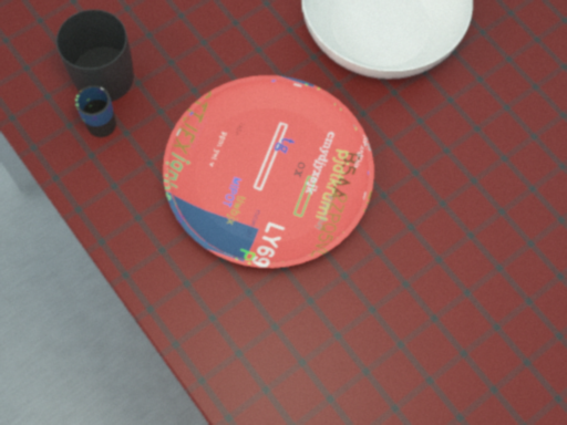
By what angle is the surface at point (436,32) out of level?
34 deg

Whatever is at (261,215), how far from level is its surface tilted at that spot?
0 deg

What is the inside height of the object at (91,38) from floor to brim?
2.3 in

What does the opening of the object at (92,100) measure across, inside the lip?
1.1 in

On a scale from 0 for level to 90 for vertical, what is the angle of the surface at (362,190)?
38 deg

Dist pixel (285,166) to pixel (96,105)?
7.4 in

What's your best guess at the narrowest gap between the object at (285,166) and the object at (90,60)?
2.6 in

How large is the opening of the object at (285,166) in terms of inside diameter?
7.3 in

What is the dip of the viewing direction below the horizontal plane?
69 deg

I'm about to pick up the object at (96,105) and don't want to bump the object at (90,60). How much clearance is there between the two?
0.2 in

